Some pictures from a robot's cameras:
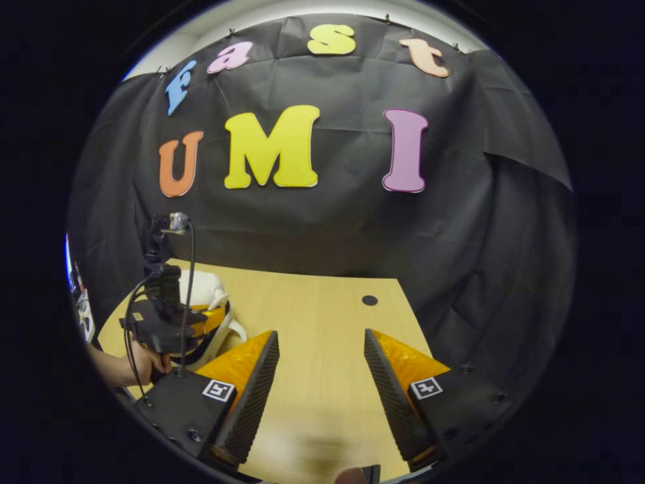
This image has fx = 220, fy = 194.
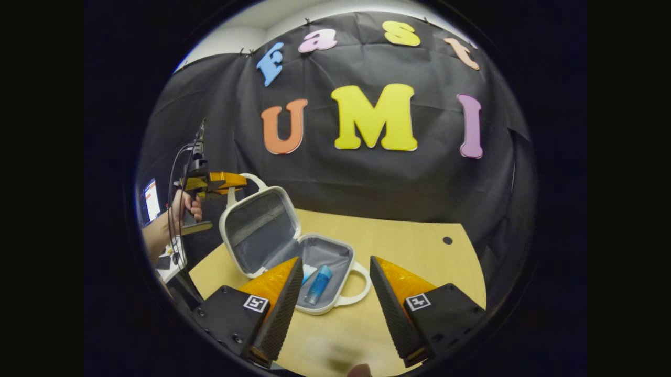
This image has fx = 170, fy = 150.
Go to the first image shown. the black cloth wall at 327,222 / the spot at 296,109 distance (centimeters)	49.0
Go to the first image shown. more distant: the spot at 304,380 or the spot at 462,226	spot at 462,226
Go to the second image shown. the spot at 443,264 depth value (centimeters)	50.0
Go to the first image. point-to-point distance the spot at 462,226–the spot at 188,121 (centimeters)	122.1
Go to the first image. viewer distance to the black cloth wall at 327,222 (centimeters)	79.9
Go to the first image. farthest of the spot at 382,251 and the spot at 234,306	spot at 382,251
